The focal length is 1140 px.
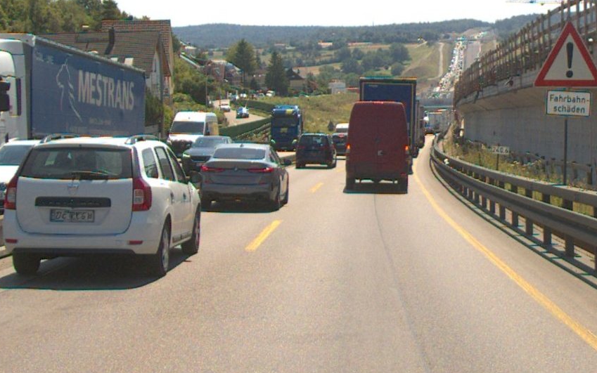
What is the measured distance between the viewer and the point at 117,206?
1178 cm

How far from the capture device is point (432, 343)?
29.1 feet

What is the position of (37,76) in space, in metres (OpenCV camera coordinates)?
(-6.97, -2.83, 30.89)

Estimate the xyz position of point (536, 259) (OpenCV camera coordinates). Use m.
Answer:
(3.29, 0.97, 15.59)

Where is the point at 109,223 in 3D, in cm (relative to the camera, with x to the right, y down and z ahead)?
(-192, 36, 1176)

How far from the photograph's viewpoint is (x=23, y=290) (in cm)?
1188

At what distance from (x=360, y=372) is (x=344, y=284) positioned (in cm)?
485

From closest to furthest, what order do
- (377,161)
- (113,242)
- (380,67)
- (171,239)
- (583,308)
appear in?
(583,308) < (113,242) < (171,239) < (377,161) < (380,67)

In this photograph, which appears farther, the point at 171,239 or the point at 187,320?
the point at 171,239

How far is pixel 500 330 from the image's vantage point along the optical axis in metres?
9.42

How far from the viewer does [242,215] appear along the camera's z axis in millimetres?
23809

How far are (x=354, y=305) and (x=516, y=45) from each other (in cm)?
3713

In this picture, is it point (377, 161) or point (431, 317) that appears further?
point (377, 161)

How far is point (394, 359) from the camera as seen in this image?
8.15 meters

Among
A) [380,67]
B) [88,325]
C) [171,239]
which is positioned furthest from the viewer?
[380,67]

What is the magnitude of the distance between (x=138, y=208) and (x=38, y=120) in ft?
65.7

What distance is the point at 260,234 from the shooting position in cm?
1932

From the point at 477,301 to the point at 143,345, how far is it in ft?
13.0

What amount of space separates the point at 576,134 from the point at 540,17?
4139mm

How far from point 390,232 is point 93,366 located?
1194cm

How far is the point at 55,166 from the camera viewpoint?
11.8 m

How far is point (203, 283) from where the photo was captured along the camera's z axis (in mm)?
12451

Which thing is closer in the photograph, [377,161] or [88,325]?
[88,325]
